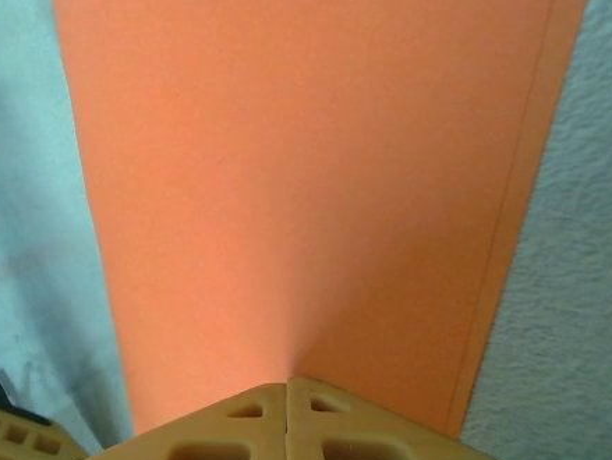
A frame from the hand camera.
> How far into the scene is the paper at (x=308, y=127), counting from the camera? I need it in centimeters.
6.7 cm.
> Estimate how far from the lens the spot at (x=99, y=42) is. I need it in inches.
3.9 in.
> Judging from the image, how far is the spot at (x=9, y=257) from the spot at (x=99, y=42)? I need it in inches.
7.3 in.
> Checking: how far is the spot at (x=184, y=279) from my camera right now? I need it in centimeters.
10.8 cm.
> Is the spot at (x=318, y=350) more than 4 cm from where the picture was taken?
Yes.
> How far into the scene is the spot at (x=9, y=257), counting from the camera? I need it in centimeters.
25.0 cm.
